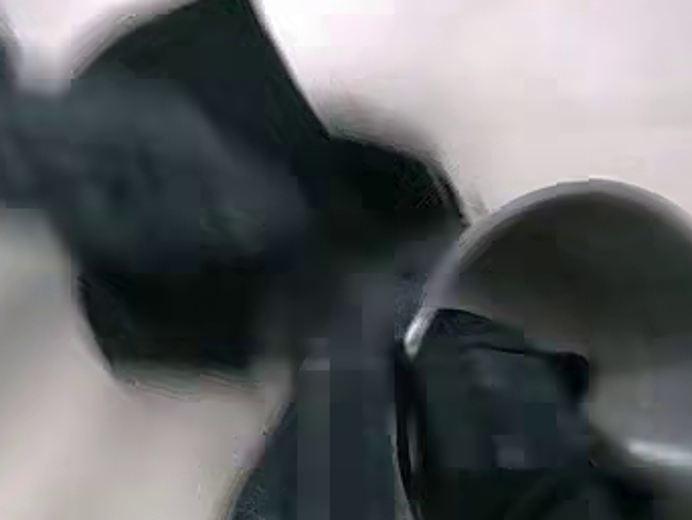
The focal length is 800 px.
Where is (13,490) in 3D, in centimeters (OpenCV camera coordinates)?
(-8.8, 6.1, 20.5)

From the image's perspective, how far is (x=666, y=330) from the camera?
0.13 metres

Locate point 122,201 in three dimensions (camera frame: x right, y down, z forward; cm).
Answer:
(-4.0, -1.1, 14.4)

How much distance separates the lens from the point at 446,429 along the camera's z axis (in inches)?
2.69

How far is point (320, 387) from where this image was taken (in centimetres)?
7.4

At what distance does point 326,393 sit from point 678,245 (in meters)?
0.07

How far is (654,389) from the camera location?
130 mm

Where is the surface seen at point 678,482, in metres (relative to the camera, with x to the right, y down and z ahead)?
(0.053, 0.035, 0.126)

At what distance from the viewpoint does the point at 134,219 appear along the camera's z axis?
0.14 metres

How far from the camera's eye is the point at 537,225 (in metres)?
0.11

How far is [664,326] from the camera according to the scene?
0.13 metres

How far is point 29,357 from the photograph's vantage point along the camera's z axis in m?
0.25

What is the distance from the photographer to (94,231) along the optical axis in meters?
0.14

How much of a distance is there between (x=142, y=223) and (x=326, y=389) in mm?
82
